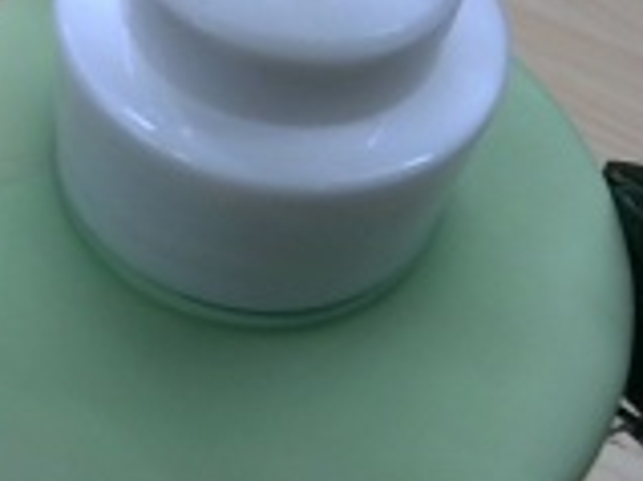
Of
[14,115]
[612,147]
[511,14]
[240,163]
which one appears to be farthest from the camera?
[511,14]

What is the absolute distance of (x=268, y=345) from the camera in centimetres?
7.6

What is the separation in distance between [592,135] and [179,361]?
31.3 cm

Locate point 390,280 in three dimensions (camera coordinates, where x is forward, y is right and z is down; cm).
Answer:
(7.8, 0.5, 0.3)

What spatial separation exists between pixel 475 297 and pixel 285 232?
2.5 cm

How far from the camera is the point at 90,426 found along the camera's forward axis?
71 millimetres

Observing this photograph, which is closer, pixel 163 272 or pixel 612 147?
pixel 163 272

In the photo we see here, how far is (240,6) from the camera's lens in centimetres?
5.6

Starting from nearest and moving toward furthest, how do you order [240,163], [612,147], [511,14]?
[240,163] < [612,147] < [511,14]

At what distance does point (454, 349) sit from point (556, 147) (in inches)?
1.05

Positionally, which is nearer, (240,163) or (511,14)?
(240,163)

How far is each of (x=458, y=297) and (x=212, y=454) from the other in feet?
0.087

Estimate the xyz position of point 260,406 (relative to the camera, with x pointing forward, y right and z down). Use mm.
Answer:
(74, -5, 13)

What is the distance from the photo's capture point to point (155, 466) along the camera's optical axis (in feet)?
0.231

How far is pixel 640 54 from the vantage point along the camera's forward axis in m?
0.390

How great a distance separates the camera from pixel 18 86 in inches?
3.29

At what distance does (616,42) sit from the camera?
39.1 centimetres

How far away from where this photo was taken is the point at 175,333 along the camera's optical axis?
7.5 cm

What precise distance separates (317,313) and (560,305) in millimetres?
24

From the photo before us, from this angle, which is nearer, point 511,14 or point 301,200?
point 301,200

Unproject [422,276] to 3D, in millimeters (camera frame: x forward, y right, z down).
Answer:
(83, 9, 3)

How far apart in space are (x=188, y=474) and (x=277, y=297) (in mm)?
16

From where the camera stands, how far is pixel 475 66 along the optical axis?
0.067 metres
